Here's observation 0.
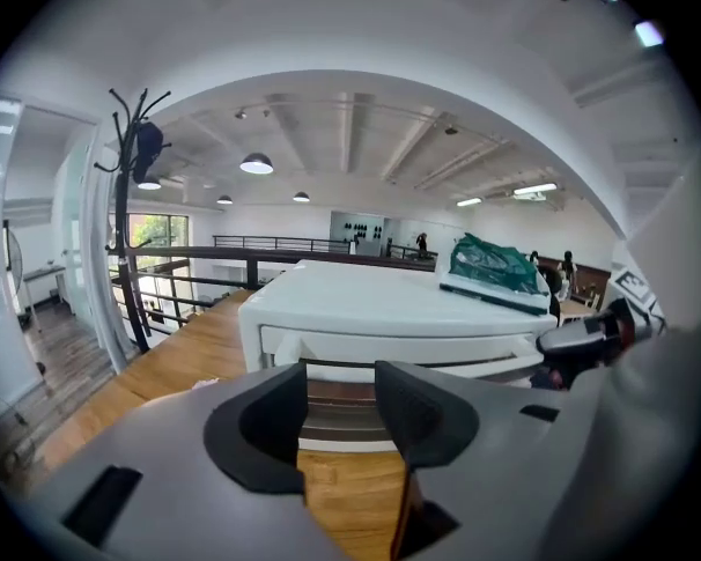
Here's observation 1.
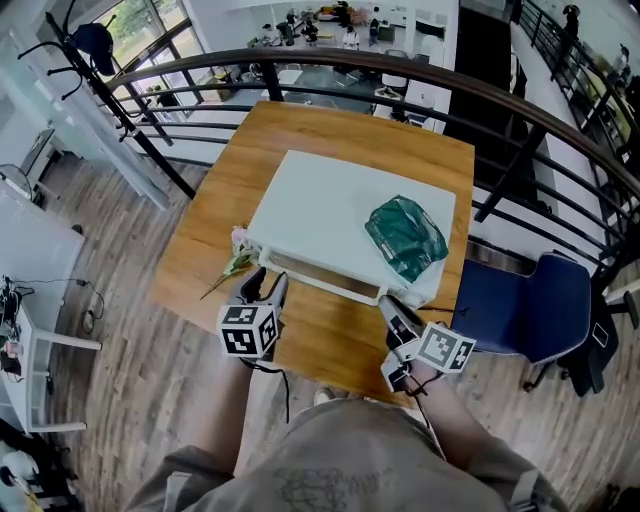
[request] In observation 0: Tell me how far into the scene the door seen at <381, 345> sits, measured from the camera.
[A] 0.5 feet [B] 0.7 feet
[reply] A
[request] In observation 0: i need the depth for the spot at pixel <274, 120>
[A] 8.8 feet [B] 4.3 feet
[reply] A
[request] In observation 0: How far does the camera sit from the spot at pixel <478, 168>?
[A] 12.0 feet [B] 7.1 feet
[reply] A
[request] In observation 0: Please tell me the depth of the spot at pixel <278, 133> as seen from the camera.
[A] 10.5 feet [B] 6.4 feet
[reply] A
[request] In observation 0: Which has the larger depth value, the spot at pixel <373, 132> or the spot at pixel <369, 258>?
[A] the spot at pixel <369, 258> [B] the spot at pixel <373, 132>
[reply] B
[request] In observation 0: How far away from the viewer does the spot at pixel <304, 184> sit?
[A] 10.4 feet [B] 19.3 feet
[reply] B
